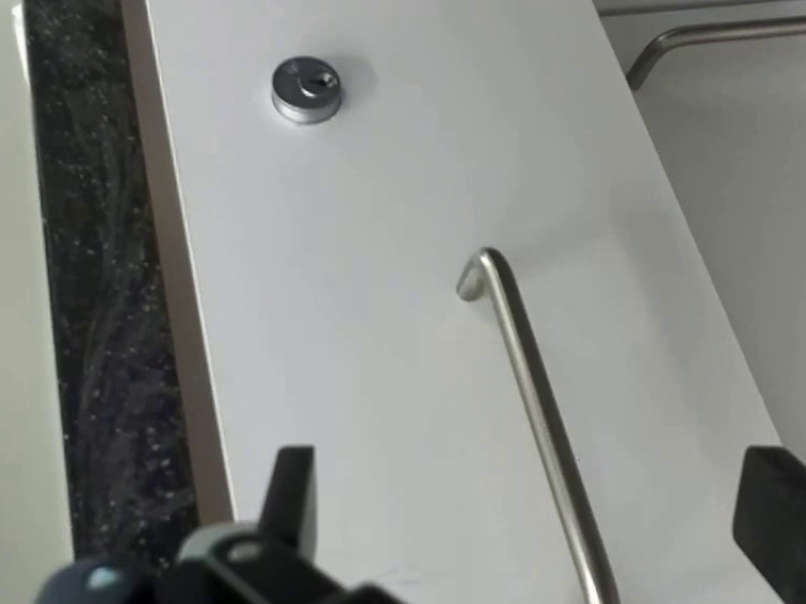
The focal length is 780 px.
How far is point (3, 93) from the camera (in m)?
1.02
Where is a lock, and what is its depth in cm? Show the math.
Position in the image: (306, 90)
Endpoints: (271, 91), (342, 91)
Apparent size = 342 - 271 = 71 px
Real size ≈ 2.2 cm
Distance from the camera = focal length * real size / apparent size = 780 * 2.2 / 71 = 24.2 cm
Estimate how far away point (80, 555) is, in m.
0.24
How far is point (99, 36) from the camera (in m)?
0.31
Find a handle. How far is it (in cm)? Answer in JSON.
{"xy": [547, 426], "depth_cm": 18.6}
